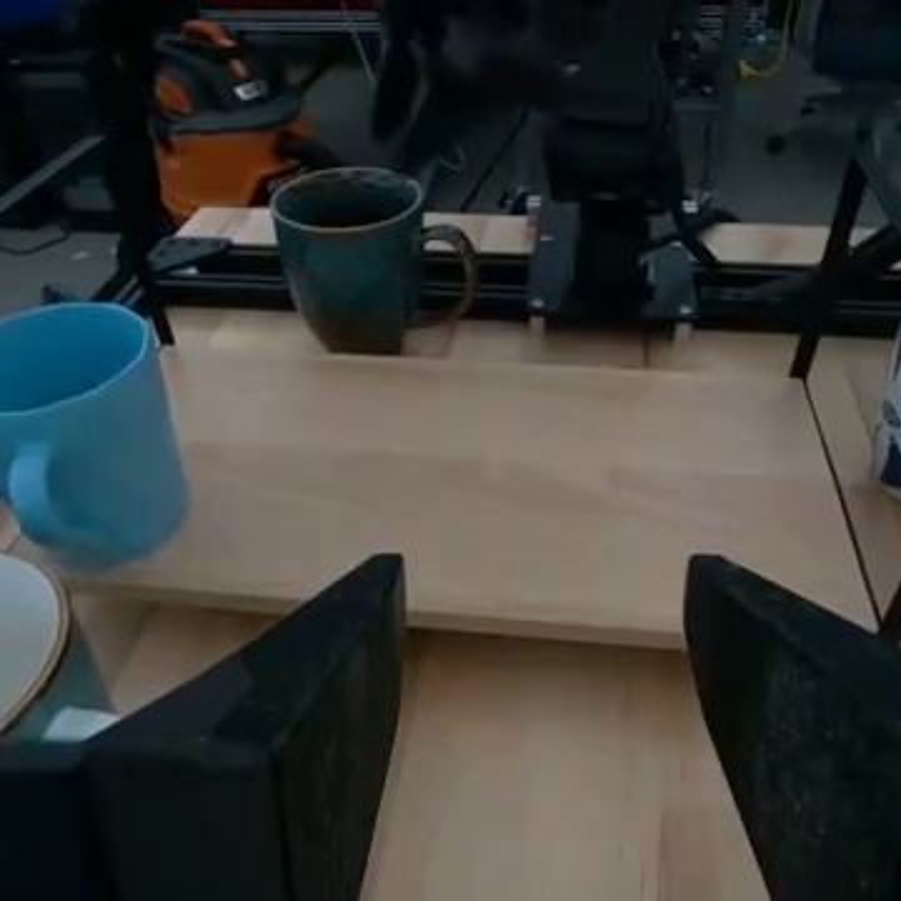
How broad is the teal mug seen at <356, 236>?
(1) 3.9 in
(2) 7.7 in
1
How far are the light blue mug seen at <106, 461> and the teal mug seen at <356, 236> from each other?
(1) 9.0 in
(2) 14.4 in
1
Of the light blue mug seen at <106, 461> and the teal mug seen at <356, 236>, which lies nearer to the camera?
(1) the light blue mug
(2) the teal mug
1
